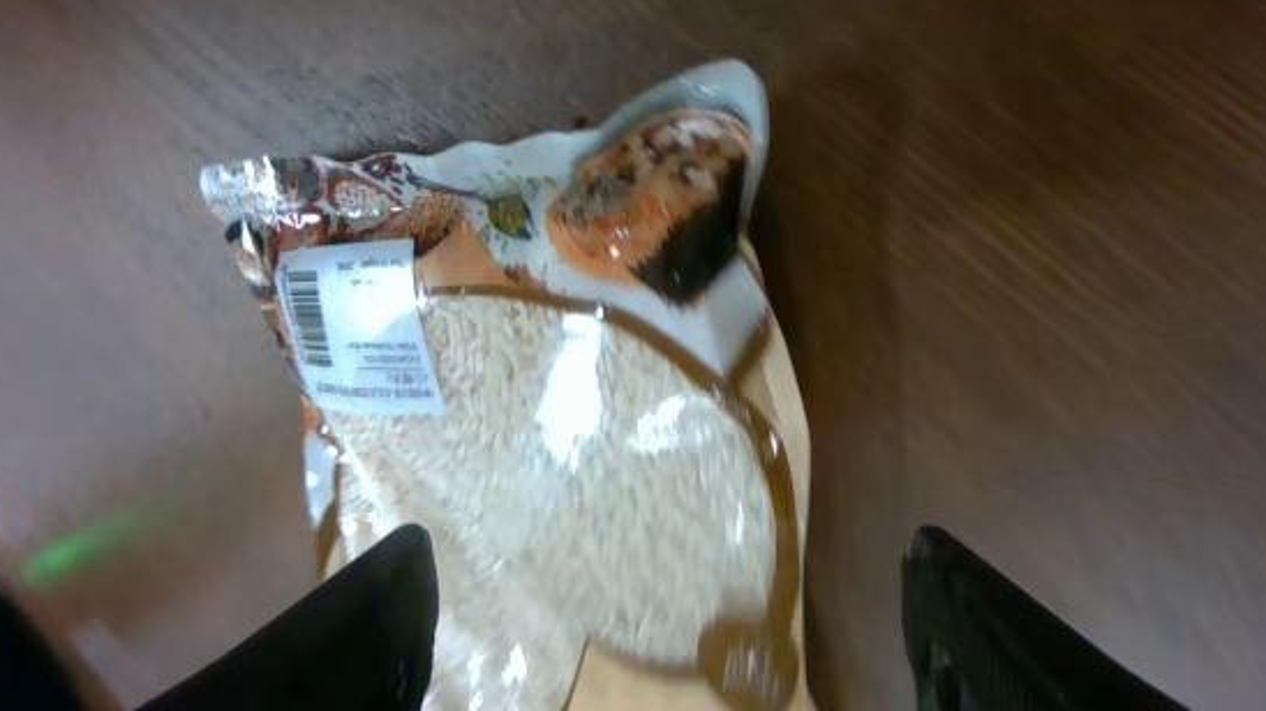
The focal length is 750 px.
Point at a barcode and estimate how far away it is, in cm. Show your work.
Location: (306, 310)
Edges: (297, 271), (316, 366)
Size in the image = √((316 − 297)² + (366 − 271)²) = 97 px
True size ≈ 2.2 cm
Depth = focal length × true size ÷ size in the image = 750 × 2.2 ÷ 97 = 17.0 cm
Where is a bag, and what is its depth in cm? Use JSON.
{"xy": [507, 287], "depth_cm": 13.4}
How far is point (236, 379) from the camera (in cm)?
23.1
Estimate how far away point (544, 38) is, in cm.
15.3
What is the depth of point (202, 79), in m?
0.206
